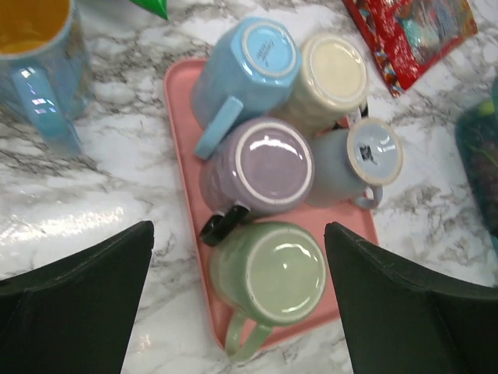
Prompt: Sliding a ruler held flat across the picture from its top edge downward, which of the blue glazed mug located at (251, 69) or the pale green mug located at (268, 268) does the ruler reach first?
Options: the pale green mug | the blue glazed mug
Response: the blue glazed mug

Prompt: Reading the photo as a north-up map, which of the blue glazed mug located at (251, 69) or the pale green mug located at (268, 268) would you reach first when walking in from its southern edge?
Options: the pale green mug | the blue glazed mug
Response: the pale green mug

